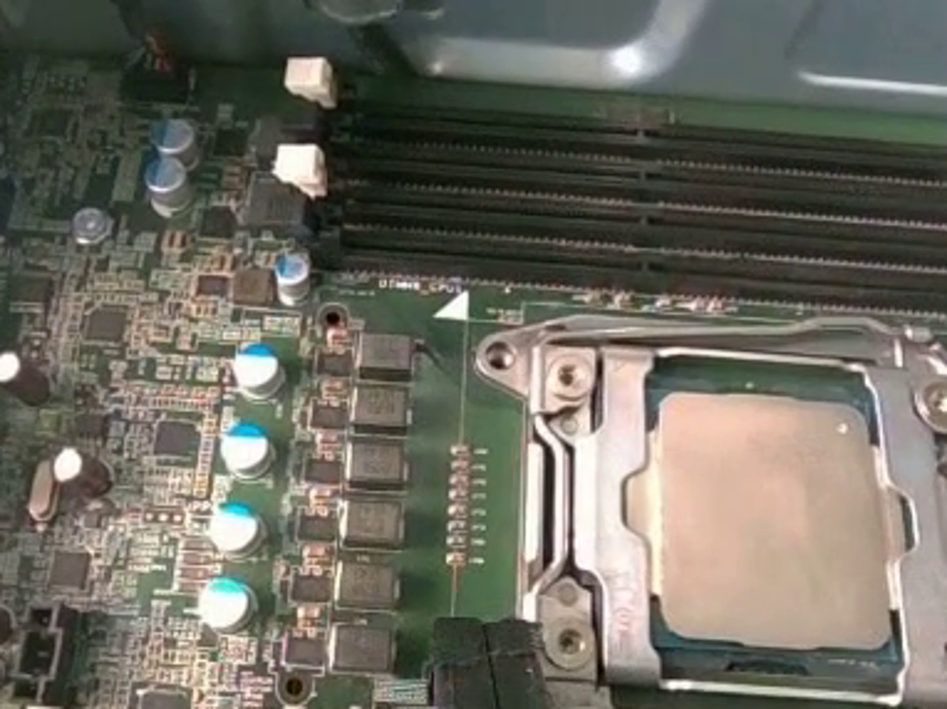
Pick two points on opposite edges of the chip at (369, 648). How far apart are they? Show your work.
Actual span ≈ 1.0 cm
Endpoints: (330, 648), (392, 648)
Span in the image = 392 - 330 = 62 px
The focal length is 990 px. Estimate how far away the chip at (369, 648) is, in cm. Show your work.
Depth = focal length * actual span / span in the image = 990 * 1.0 / 62 = 16.0 cm
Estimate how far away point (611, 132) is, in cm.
20.4
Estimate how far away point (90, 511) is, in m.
0.172
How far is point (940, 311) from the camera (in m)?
0.193
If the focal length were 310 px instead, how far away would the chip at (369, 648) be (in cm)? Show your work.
Depth = focal length * actual span / span in the image = 310 * 1.0 / 62 = 5.0 cm
